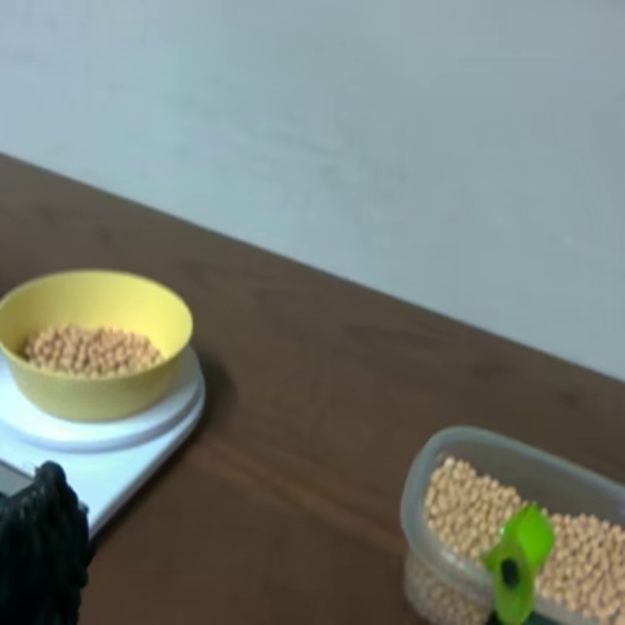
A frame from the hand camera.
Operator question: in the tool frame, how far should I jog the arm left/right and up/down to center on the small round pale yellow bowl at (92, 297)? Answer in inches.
7.1 inches left and 3.4 inches down
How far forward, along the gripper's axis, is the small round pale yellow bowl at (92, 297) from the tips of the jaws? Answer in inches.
11.5 inches
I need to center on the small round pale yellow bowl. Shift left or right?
left
